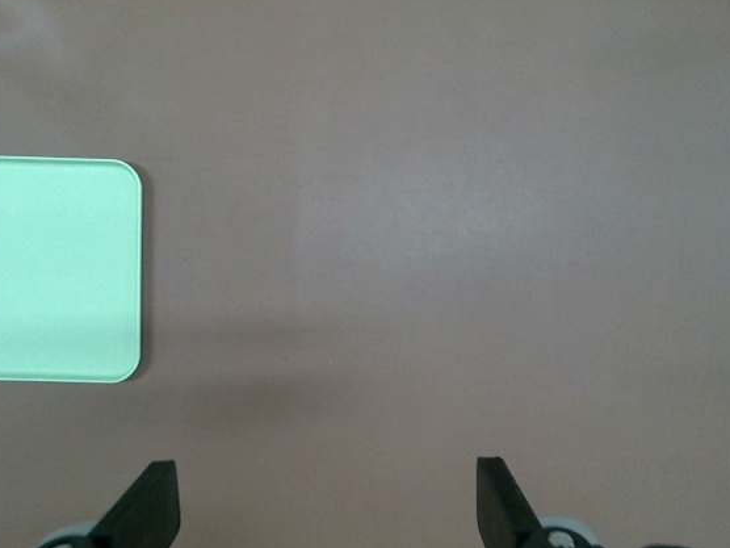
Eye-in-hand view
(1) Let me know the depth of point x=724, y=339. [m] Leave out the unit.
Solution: 0.625
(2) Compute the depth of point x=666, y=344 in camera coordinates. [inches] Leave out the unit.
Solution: 24.5
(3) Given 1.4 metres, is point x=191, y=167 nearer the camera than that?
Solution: yep
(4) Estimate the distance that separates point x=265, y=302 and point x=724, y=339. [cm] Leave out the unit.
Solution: 56.6
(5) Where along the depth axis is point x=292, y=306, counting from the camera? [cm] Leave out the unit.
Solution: 61.3
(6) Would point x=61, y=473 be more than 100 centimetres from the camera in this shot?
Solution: nope
